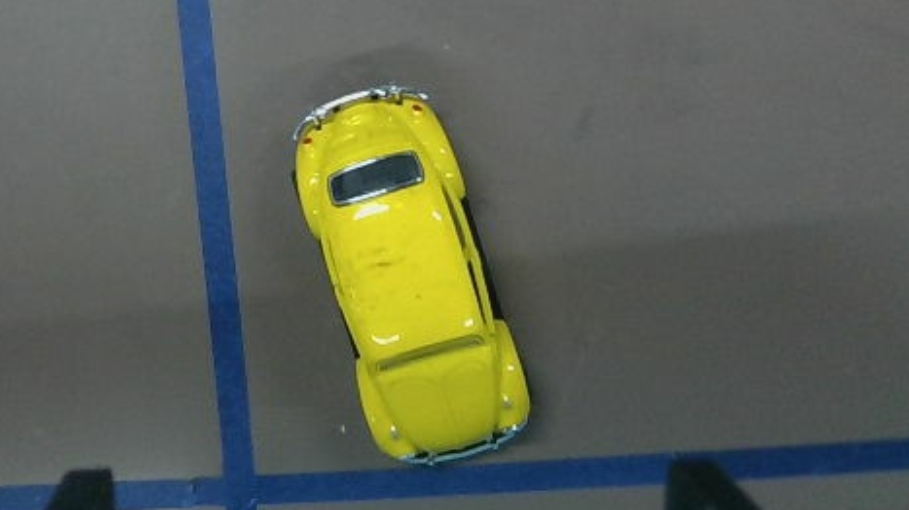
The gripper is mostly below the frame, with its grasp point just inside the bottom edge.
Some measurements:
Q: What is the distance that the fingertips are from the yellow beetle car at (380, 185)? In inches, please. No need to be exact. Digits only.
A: 4
